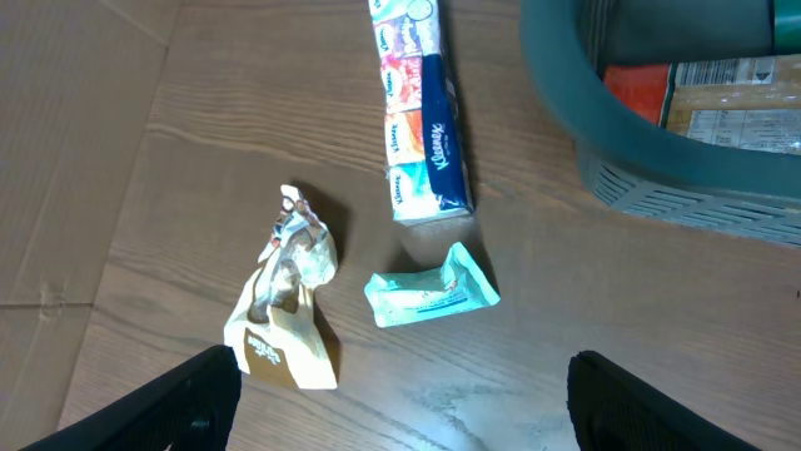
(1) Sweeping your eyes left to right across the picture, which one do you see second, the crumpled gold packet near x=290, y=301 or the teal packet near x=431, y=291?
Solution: the teal packet
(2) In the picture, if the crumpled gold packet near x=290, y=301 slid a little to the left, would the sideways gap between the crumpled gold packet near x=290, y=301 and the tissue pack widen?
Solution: yes
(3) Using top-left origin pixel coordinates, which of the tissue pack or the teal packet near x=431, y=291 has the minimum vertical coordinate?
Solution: the tissue pack
